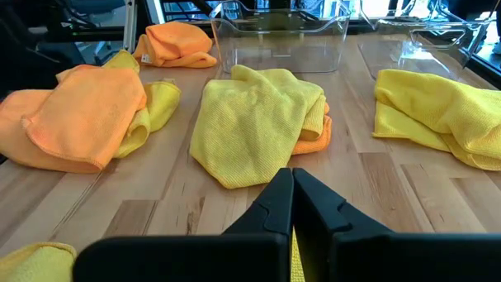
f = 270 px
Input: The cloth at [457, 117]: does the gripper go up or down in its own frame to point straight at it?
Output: down
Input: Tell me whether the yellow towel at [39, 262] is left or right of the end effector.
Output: left
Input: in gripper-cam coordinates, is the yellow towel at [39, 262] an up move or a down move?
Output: down
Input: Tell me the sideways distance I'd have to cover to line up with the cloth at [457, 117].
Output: right: 0.208 m
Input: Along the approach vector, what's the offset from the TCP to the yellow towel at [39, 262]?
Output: about 0.060 m
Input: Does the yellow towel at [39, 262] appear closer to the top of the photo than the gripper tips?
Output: no
